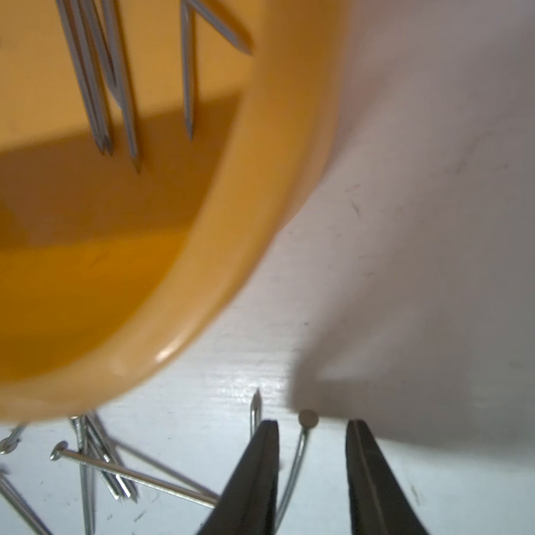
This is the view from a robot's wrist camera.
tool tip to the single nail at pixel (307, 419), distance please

0.9 cm.

